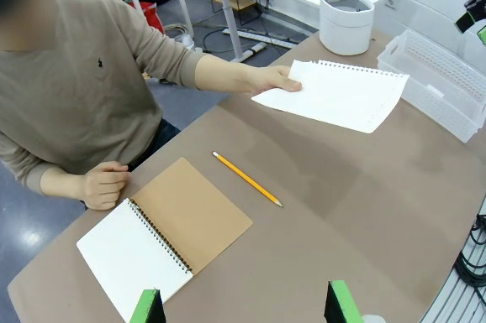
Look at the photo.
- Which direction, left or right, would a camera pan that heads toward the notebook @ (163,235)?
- left
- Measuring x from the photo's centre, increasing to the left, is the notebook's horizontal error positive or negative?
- positive
